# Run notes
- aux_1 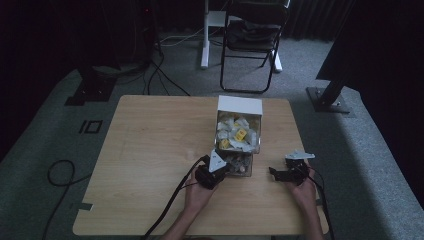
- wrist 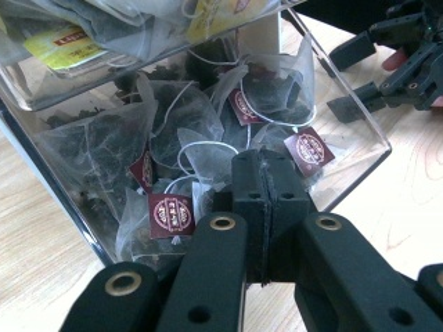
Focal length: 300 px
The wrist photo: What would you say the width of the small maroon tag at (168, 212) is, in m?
0.013 metres
